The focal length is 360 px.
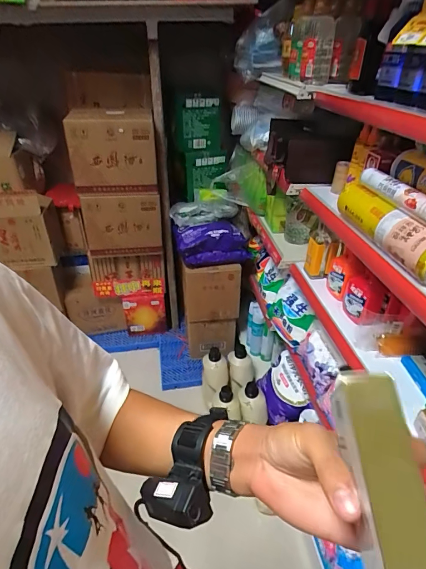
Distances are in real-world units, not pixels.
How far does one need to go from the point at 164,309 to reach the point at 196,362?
0.386 m

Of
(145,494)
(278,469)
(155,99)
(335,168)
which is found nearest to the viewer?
(278,469)

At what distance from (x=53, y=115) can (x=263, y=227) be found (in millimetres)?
1179

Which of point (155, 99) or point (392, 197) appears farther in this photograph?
point (155, 99)

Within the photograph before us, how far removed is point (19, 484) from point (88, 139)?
1.530 m

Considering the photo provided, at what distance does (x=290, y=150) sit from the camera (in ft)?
3.747

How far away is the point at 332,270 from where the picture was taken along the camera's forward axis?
1.205 meters

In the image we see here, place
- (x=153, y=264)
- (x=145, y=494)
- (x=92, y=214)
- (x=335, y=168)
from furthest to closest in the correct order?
(x=153, y=264) > (x=92, y=214) > (x=335, y=168) > (x=145, y=494)

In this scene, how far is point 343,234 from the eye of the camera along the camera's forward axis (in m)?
1.013

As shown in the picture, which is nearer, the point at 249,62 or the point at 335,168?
the point at 335,168

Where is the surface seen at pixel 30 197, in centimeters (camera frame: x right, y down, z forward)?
(-86.4, -41.2, 168.4)

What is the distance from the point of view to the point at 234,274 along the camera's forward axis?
1.767 metres

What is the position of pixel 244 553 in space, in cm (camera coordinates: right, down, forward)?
(12.4, 103.9, 137.6)

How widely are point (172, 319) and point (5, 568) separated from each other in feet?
7.030

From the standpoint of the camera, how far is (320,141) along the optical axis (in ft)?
3.764

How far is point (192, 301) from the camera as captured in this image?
188.6 centimetres

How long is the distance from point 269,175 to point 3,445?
130.6 centimetres

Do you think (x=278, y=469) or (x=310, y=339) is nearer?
(x=278, y=469)

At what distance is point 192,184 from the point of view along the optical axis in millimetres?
1912

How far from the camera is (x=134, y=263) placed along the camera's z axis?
201.4 cm

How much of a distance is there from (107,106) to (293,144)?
96.2cm

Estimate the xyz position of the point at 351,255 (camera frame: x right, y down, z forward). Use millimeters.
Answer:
(423, -89, 1090)

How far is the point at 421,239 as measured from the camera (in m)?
0.718
